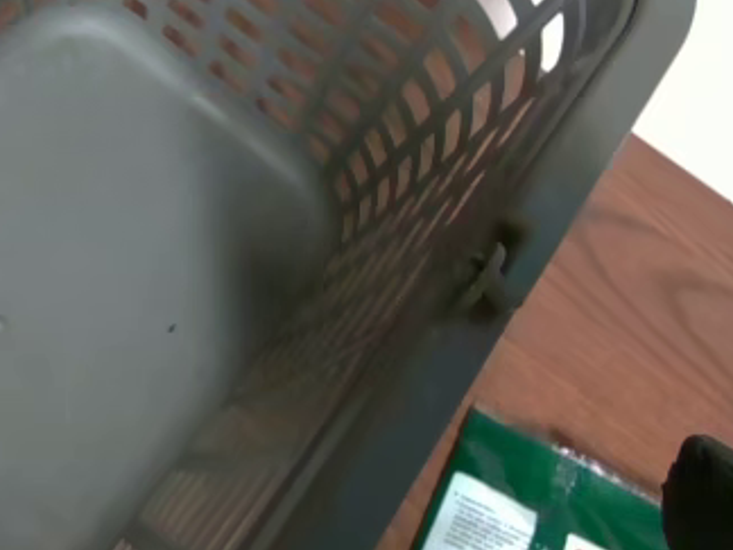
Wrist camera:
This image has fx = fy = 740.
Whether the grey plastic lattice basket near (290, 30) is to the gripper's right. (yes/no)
No.
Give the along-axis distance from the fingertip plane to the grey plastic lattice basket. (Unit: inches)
~12.6 inches.
